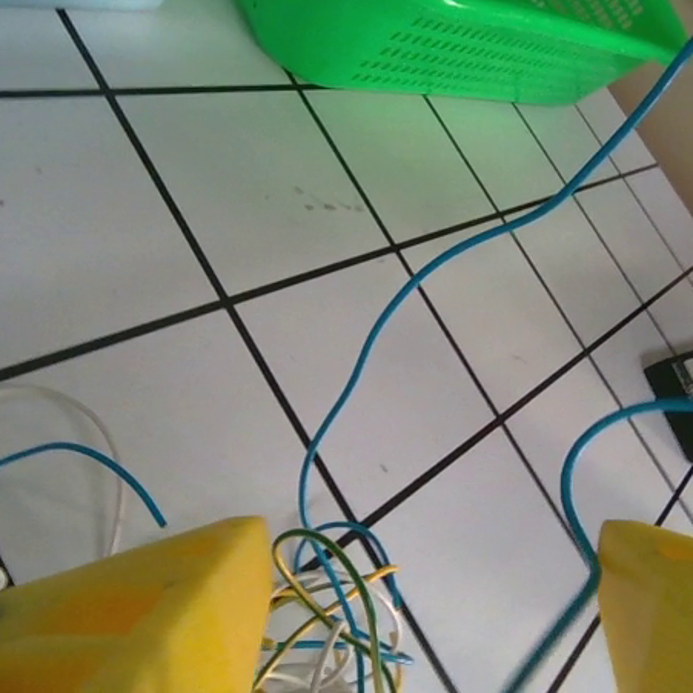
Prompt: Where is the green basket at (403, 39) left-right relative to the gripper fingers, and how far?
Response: 12 millimeters to the left

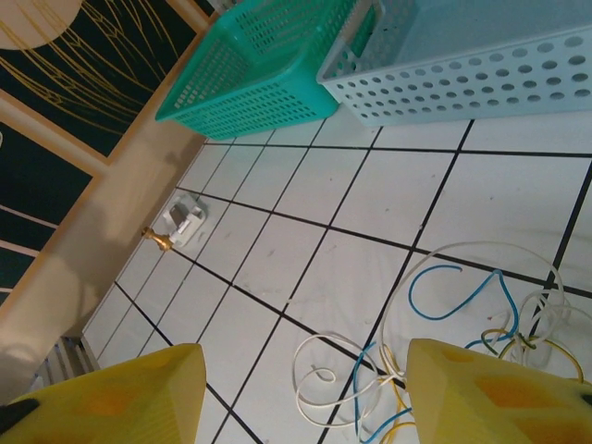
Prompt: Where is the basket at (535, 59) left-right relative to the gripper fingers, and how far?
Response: 160 millimeters to the right

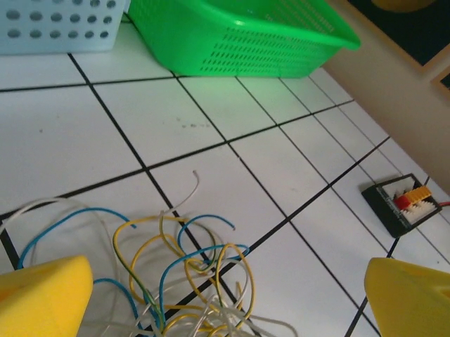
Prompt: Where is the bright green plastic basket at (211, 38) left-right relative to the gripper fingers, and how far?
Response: 14 millimeters to the left

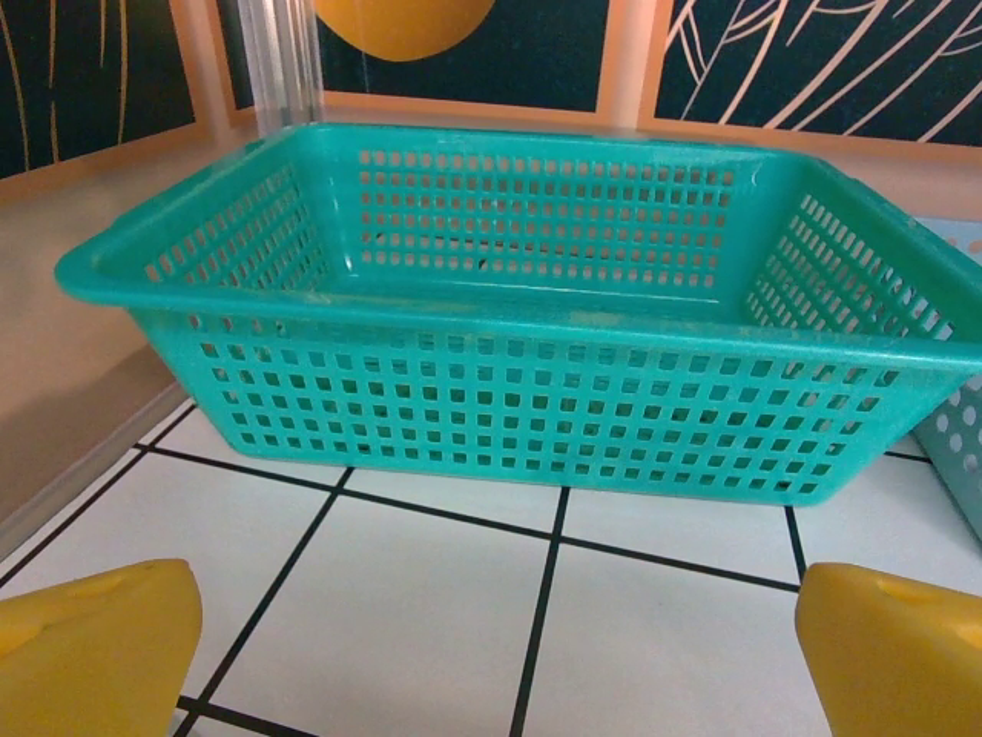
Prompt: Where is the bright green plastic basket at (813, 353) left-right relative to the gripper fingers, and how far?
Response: 98 millimeters to the right

